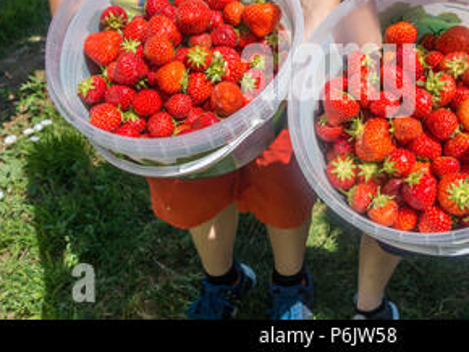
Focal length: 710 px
Q1. Please report the distance between the lens and the strawberry seen at x=456, y=194. (in cm)
A1. 61.8

